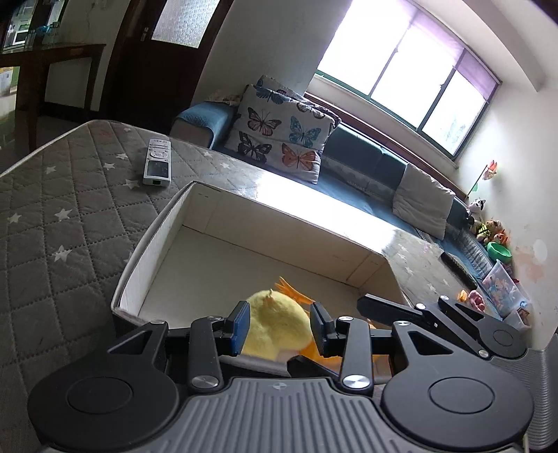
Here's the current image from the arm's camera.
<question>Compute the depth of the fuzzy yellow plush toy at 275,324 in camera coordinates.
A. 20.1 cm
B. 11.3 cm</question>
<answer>A</answer>
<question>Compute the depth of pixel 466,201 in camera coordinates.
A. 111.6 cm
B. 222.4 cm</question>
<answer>B</answer>
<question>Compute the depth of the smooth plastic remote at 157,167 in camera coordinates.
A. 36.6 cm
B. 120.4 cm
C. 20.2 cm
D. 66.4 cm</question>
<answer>A</answer>
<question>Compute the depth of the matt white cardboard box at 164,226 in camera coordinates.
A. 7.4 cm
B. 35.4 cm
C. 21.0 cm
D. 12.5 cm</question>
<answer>C</answer>
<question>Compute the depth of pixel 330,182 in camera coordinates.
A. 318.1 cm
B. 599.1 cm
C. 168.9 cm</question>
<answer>C</answer>
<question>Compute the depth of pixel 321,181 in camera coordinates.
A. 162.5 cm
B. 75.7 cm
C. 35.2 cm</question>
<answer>A</answer>
